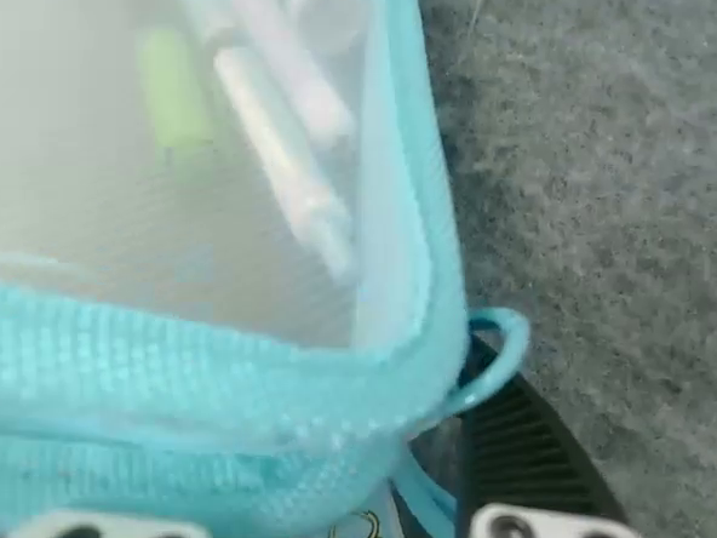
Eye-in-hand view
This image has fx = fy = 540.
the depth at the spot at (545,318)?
15.5 cm.
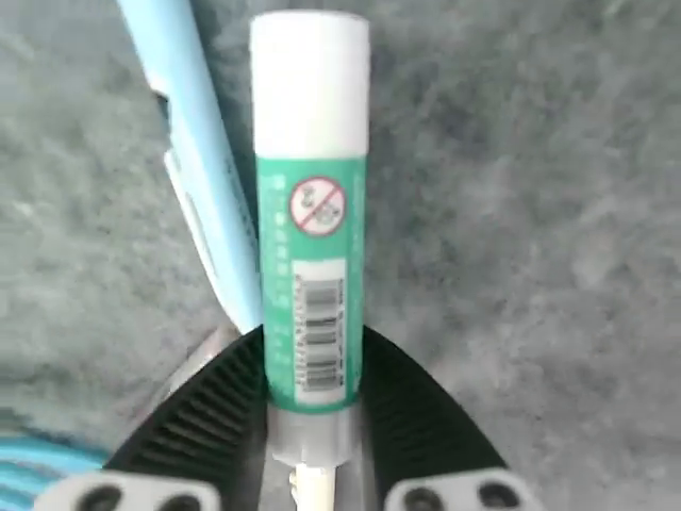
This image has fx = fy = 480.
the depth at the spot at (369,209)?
11.3 cm.
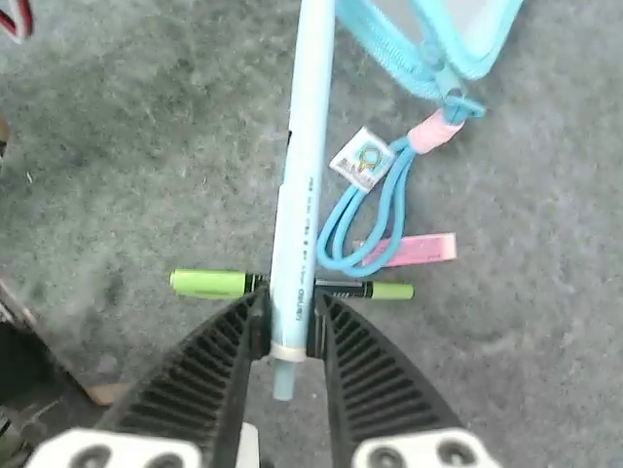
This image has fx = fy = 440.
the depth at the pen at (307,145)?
12.8 cm.
